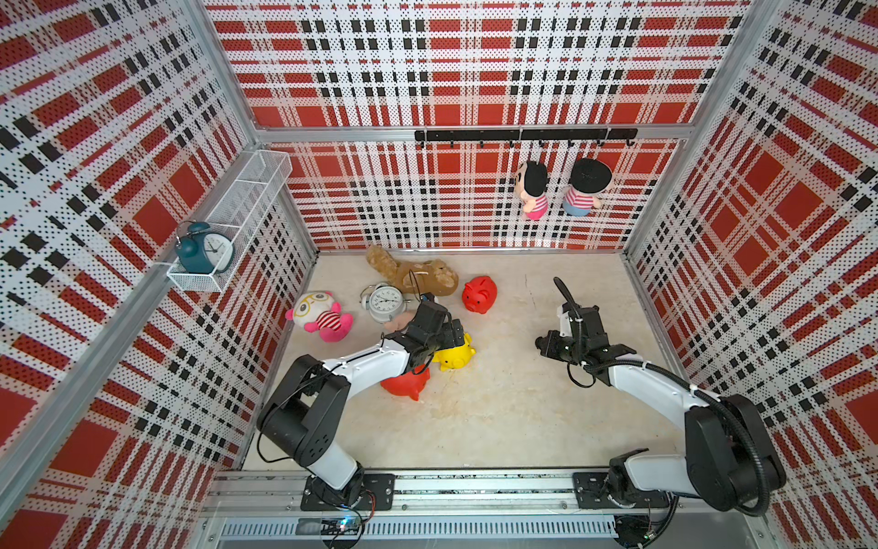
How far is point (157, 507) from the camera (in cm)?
63.0
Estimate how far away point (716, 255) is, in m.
0.86
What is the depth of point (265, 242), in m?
0.99
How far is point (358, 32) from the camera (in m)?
0.75
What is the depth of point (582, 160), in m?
1.00
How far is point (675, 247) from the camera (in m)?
1.03
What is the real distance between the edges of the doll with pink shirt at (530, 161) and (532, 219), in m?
0.17
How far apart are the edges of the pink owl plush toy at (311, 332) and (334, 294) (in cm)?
13.8
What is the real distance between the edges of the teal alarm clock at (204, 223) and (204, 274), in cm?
10.9
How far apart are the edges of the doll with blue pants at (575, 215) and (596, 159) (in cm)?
16.5
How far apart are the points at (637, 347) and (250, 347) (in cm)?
110.0
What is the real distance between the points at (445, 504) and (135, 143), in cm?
92.6
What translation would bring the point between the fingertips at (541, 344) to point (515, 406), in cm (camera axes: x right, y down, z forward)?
-7.8, 15.7, -3.3
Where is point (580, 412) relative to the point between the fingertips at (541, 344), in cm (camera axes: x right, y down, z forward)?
8.8, 16.9, -4.6
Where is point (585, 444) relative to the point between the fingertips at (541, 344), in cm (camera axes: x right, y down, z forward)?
8.6, 23.1, -8.8
